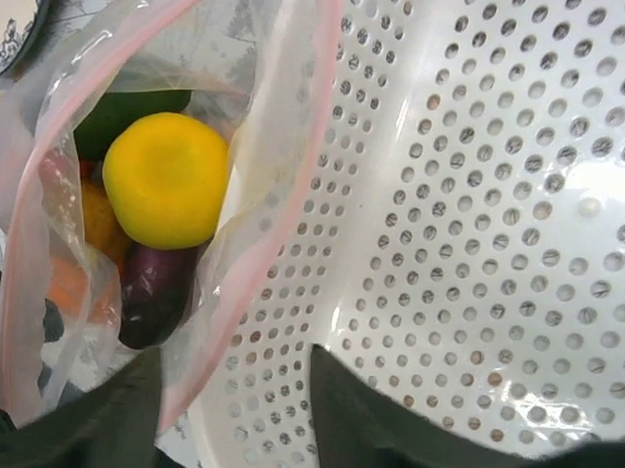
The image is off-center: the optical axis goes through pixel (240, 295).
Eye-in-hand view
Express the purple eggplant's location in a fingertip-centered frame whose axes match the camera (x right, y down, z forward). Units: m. -0.050, -0.026, 0.160
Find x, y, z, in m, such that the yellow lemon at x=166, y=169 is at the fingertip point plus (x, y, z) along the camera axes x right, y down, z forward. -0.037, -0.085, 0.110
